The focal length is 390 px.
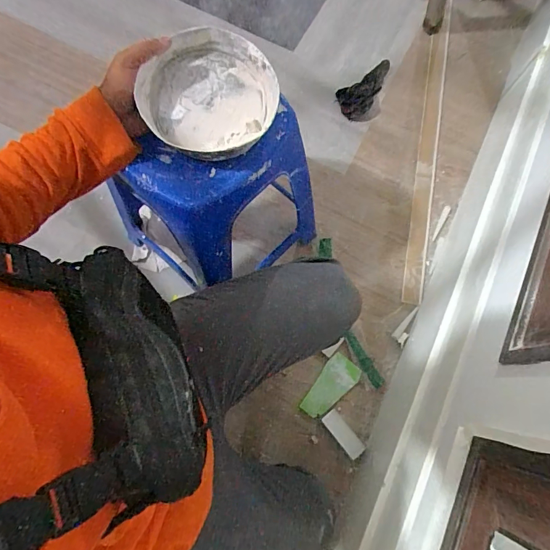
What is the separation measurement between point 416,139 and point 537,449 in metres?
0.918

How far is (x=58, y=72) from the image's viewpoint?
1.114m

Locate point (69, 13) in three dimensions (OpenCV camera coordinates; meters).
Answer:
(-0.618, -0.789, 1.182)

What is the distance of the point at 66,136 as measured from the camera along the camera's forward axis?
1.582 ft

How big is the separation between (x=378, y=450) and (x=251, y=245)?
549mm

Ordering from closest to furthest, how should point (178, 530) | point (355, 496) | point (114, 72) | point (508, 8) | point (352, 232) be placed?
point (114, 72) → point (178, 530) → point (355, 496) → point (352, 232) → point (508, 8)

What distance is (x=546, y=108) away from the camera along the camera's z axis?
32.76 inches

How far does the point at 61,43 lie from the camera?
3.745 ft

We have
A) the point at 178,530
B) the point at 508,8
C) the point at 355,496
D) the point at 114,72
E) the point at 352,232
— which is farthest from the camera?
the point at 508,8

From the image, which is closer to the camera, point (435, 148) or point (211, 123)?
point (211, 123)

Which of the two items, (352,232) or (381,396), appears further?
(352,232)

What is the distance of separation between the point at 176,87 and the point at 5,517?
498 mm

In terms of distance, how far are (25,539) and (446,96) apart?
137.5cm

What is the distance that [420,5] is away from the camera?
47.84 inches

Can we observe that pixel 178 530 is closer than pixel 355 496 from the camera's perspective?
Yes

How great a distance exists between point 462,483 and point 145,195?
55.0cm

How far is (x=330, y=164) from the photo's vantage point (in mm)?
1074

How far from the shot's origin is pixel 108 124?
19.18 inches

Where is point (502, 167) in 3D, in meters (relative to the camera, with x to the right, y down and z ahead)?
(0.527, -0.249, 0.884)

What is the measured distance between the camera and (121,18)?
1.170 metres

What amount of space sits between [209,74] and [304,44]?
0.843 m

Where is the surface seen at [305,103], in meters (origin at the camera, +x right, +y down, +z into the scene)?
(0.086, -0.477, 1.075)

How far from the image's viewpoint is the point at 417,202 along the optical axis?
40.79 inches
